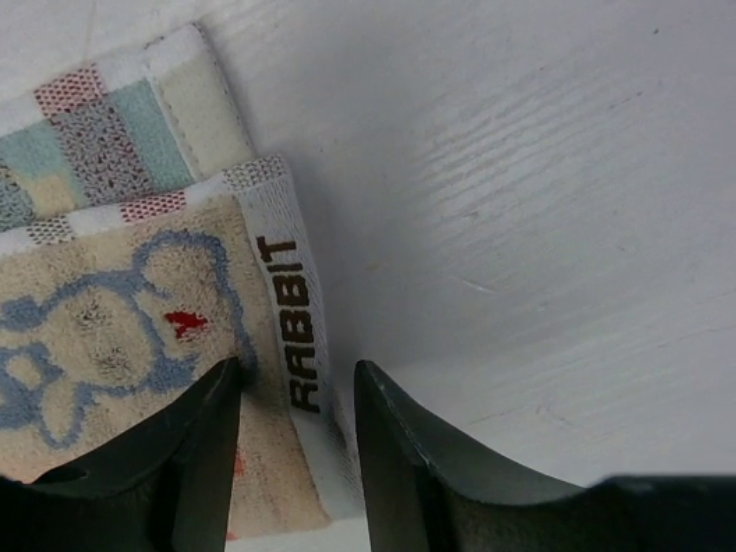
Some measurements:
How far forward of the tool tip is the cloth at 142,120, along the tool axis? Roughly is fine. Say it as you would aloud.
three centimetres
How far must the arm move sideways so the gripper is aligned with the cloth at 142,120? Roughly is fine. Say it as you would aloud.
four centimetres left
